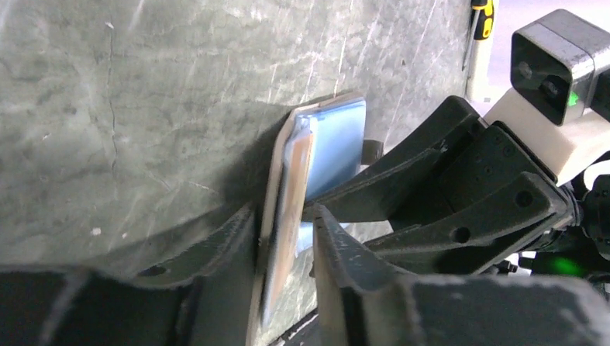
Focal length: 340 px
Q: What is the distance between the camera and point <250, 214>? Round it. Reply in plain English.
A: Looking through the camera, point <250, 214> is about 5 in away.
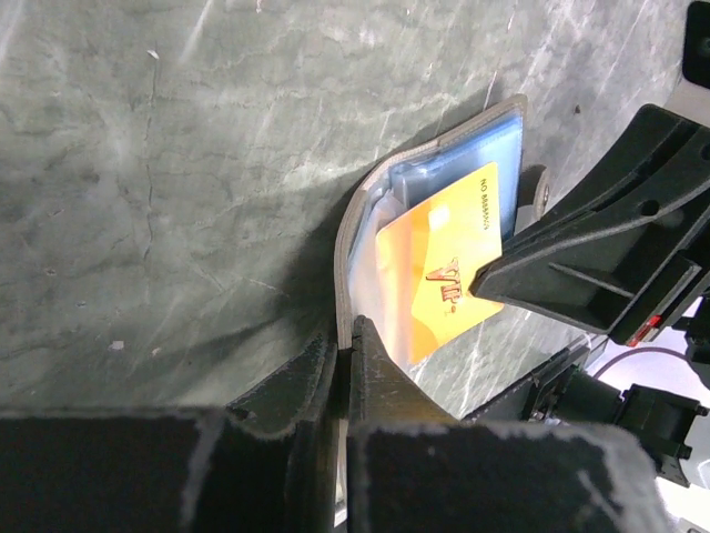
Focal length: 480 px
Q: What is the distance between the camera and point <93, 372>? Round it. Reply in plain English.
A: Looking through the camera, point <93, 372> is about 5 in away.
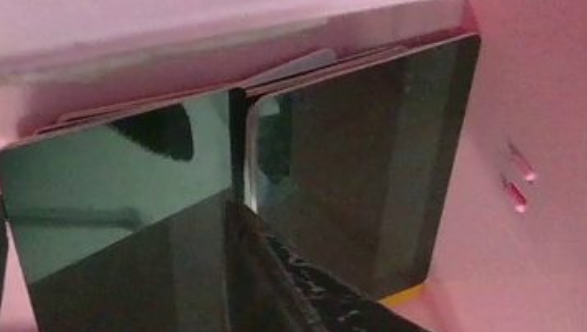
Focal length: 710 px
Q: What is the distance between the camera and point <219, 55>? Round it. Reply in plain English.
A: Looking through the camera, point <219, 55> is about 6 in away.
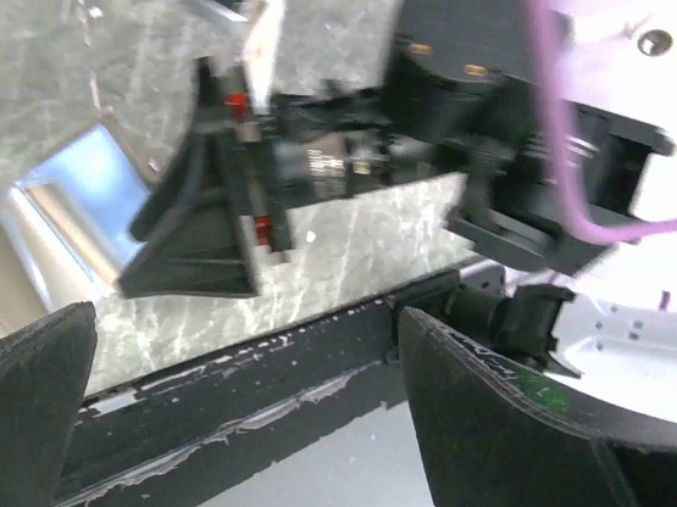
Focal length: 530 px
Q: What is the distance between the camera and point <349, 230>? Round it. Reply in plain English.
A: Looking through the camera, point <349, 230> is about 20 in away.
